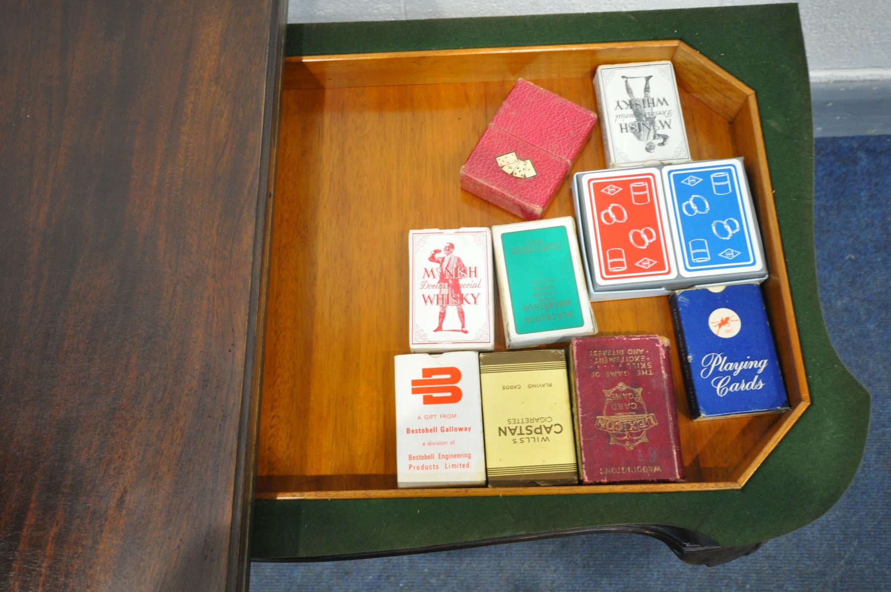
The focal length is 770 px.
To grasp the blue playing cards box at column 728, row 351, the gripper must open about 6.5 centimeters.
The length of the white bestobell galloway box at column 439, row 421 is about 8.9 centimeters.
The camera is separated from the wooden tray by 59.4 centimeters.
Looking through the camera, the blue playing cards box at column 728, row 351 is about 52.8 centimeters away.
